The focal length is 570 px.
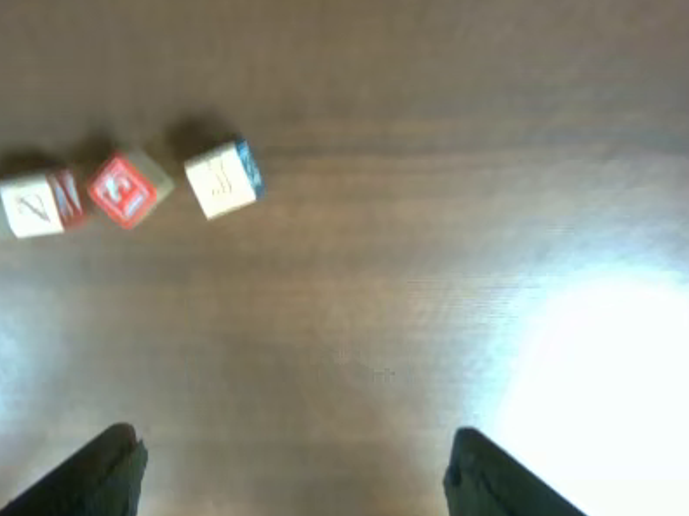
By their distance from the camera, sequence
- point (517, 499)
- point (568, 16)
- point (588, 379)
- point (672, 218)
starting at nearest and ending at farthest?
point (517, 499) → point (568, 16) → point (672, 218) → point (588, 379)

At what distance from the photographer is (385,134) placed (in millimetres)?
319

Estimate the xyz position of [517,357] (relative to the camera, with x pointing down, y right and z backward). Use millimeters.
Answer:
(61, 106, -362)

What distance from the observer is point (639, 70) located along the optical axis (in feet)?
1.01

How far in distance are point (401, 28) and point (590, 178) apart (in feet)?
0.44

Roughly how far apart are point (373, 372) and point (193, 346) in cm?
11.8

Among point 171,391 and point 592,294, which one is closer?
point 592,294

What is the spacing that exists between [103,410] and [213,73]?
242 millimetres

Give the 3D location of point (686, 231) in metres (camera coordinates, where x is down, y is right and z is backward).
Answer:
(-0.015, 0.191, -0.334)

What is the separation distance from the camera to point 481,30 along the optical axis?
0.988 ft

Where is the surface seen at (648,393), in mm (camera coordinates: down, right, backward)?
(84, 186, -368)

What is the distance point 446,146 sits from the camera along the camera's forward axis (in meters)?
0.32

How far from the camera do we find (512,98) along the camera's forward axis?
312 mm

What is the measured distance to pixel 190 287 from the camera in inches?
13.81

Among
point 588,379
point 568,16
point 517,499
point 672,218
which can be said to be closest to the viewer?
point 517,499

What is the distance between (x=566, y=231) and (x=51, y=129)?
30.7 cm

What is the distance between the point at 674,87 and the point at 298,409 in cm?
28.7

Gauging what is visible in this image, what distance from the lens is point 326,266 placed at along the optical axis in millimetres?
345

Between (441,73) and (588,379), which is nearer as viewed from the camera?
(441,73)

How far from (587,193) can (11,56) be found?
338 millimetres

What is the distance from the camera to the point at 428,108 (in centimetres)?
31.4

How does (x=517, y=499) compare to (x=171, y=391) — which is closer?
(x=517, y=499)

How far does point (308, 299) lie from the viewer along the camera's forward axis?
352mm
